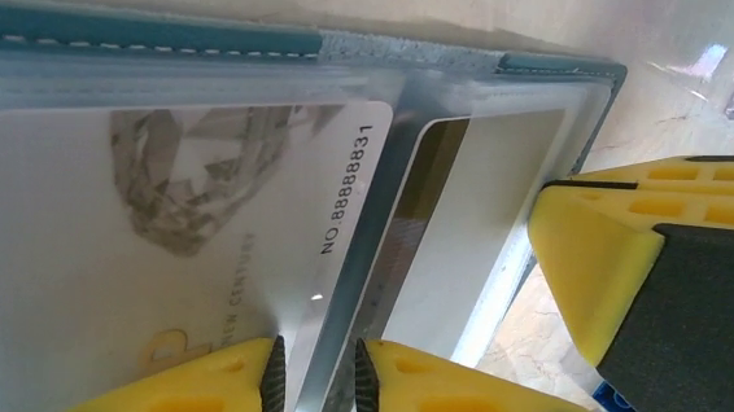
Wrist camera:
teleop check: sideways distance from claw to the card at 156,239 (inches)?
0.8 to the left
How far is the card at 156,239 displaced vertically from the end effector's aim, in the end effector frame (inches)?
1.4 up
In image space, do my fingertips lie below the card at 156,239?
yes
